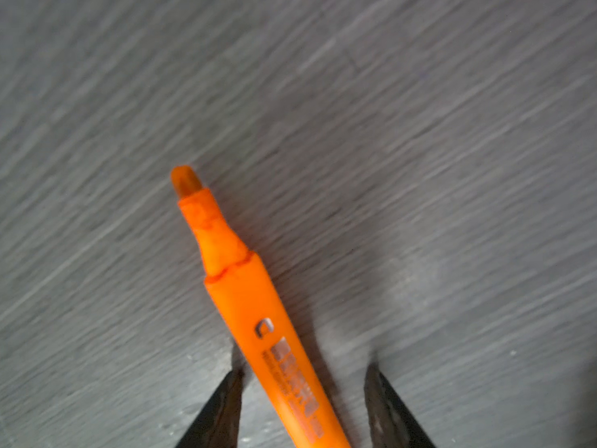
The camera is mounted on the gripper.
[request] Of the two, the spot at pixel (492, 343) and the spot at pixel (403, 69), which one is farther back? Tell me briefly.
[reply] Looks like the spot at pixel (492, 343).
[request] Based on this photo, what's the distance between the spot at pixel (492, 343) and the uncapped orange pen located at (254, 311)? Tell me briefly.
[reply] About 7.7 cm apart.
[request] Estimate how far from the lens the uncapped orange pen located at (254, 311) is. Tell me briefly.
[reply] Looks like 7.0 cm.
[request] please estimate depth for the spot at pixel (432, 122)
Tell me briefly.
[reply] Estimated at 6.5 cm.
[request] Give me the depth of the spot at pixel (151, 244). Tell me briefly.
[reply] Somewhere near 8.0 cm.
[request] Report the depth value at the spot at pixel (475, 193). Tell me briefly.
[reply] 7.0 cm from the camera.
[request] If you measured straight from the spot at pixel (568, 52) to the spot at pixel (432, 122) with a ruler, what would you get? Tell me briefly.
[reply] That's roughly 3.1 cm.
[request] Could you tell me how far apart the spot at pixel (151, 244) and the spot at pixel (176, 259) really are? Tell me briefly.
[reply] Around 0.8 cm, point to point.
